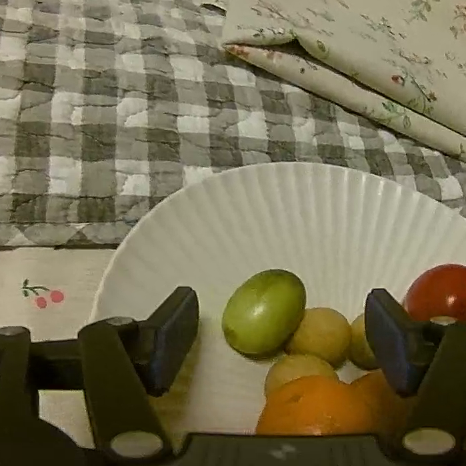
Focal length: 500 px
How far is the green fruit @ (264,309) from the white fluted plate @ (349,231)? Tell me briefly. They're about 75 millimetres apart.
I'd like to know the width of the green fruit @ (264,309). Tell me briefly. Around 36 millimetres, I'd say.
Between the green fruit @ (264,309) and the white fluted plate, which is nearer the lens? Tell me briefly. The green fruit is nearer.
